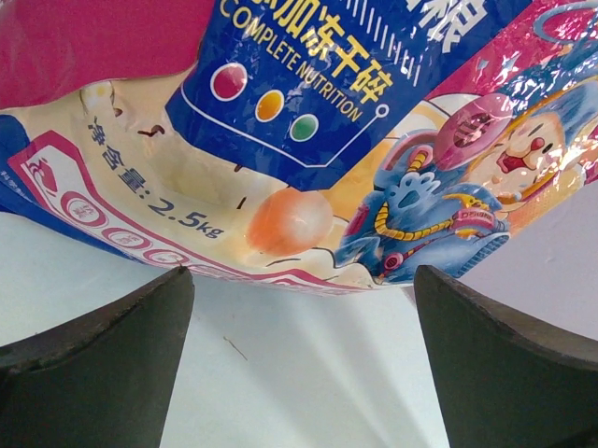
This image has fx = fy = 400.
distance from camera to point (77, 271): 21 centimetres
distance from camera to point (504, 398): 8 centimetres
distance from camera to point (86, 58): 13 centimetres
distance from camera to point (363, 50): 13 centimetres
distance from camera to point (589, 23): 14 centimetres
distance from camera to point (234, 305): 29 centimetres
